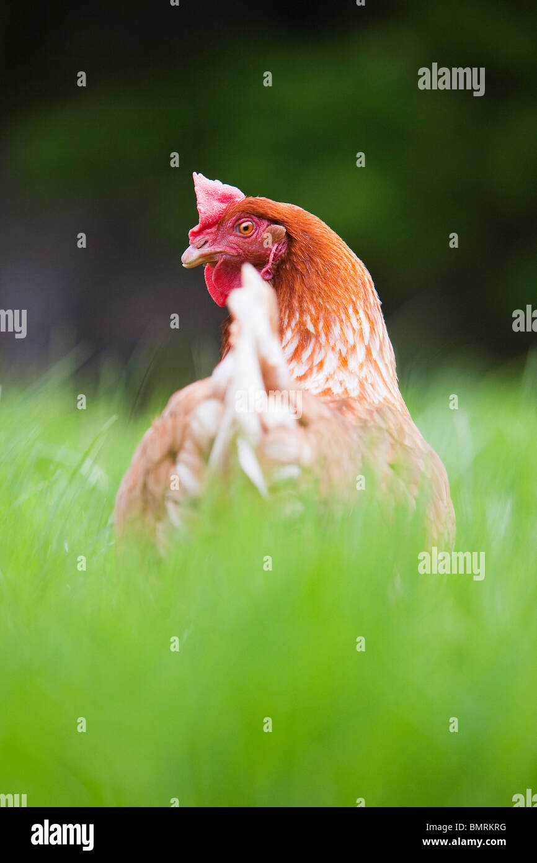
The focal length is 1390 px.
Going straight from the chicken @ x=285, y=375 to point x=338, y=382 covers 0.163 m.
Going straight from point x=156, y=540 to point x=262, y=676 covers 0.158 m.
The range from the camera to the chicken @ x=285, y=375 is 0.813 m.
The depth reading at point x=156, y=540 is 0.832 m.
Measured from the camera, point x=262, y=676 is 0.700 m away.
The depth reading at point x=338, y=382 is 0.971 m.
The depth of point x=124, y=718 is 0.689 m.
